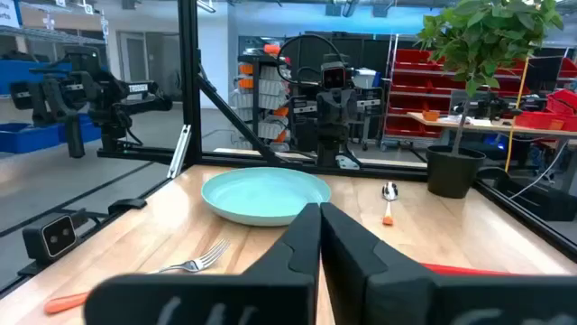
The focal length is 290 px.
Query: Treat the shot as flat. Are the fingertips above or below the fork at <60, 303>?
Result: Above
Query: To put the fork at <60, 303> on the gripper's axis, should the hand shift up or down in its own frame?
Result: Down
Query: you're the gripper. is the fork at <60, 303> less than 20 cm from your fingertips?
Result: No
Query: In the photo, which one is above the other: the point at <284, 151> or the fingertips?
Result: The point at <284, 151>
